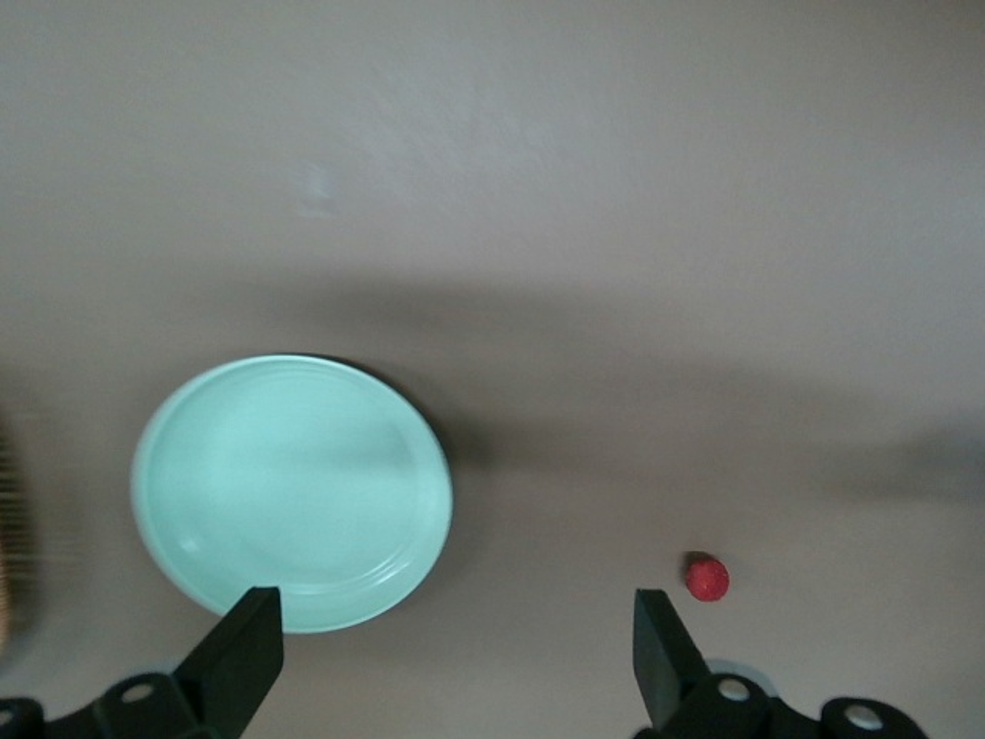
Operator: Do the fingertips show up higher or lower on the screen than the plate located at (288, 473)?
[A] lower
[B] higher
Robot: A
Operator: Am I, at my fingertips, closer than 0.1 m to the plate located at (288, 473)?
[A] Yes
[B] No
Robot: B
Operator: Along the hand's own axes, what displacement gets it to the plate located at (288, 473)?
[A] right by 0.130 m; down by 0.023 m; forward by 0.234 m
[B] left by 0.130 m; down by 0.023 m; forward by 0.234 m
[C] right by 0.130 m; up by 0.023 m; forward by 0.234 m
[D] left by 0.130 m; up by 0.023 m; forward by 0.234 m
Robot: B
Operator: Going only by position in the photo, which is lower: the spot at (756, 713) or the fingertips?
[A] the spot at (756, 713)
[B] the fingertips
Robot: A
